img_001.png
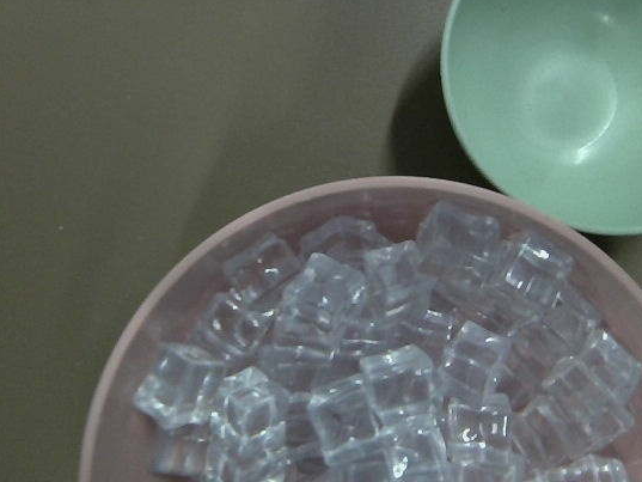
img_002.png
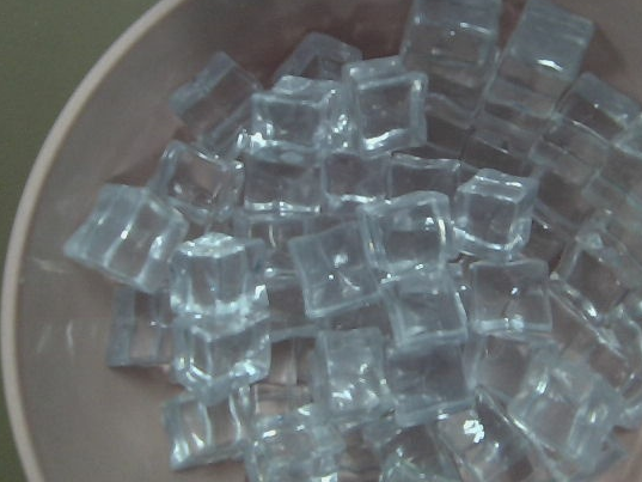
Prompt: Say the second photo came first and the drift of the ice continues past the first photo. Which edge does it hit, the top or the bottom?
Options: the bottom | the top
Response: the bottom

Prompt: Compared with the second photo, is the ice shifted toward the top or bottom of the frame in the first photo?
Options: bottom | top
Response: bottom

